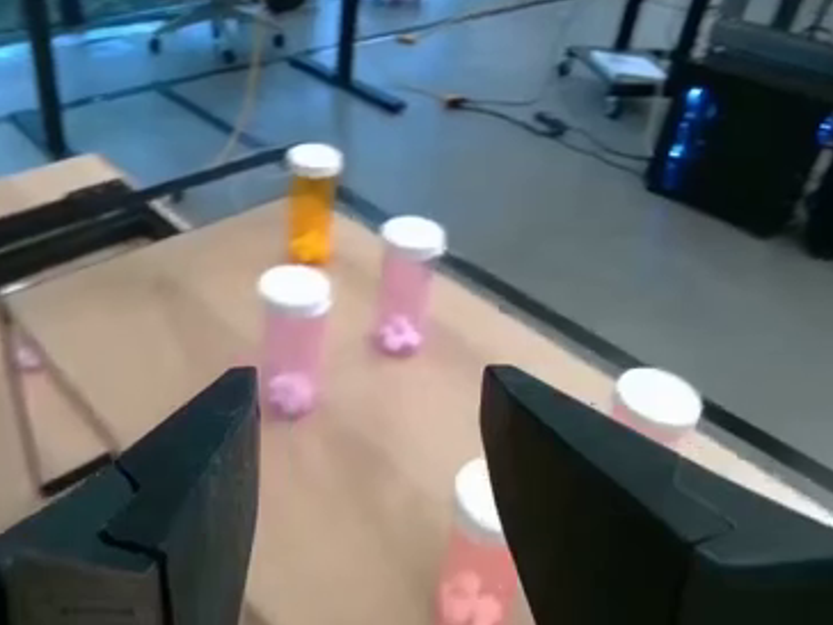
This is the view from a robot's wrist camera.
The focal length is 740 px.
Q: If someone wrongly assumed the salmon-pink bottle seen at (477, 575) and the white-capped pink bottle seen at (413, 234) were equally far from the camera, would they underestimate or overestimate how big the salmon-pink bottle seen at (477, 575) is compared with the white-capped pink bottle seen at (413, 234)?
A: overestimate
Q: If the photo were a map with north at the top, would the salmon-pink bottle seen at (477, 575) be north of the white-capped pink bottle seen at (413, 234)?
A: no
